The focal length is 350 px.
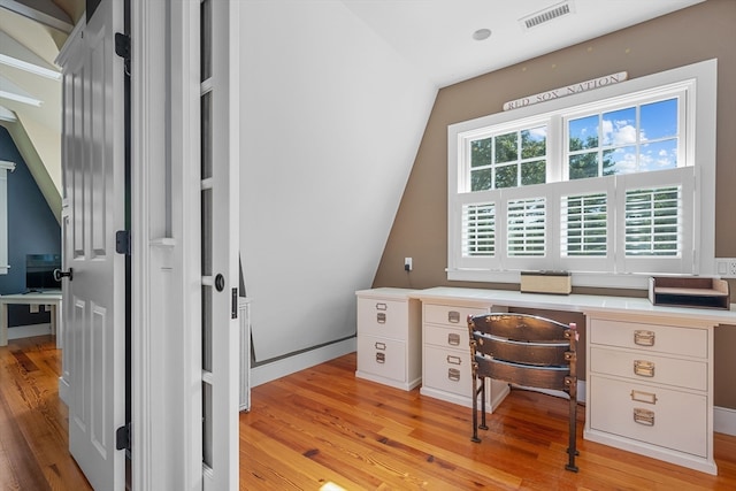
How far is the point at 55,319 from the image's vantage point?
436cm

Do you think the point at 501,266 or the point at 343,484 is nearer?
the point at 343,484

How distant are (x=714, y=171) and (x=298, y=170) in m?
2.62

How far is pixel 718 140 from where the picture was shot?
82.2 inches

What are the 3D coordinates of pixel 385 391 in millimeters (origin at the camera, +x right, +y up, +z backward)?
(143, -1169, -2766)

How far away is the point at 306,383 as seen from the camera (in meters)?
2.92

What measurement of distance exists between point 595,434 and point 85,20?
3.43 m

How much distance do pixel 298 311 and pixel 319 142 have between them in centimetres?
149

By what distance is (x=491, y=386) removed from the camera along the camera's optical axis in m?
2.39

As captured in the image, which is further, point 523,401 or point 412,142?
point 412,142

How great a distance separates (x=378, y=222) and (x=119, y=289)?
2.42m

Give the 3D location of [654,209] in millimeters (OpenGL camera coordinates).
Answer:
(1876, 233, -2260)

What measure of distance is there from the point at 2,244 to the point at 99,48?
447cm

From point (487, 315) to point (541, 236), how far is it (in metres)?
1.11

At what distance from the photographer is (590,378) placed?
6.63 ft

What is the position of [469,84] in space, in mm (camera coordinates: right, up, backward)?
(885, 1400, -3006)

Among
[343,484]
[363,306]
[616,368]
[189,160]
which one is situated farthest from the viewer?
[363,306]

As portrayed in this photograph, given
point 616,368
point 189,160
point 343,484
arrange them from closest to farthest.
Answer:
point 189,160 → point 343,484 → point 616,368

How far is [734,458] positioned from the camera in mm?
1835

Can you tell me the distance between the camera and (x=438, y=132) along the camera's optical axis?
127 inches

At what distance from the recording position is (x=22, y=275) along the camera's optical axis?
4480mm

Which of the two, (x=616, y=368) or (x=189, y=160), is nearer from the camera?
(x=189, y=160)

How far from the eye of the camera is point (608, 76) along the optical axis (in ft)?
7.89
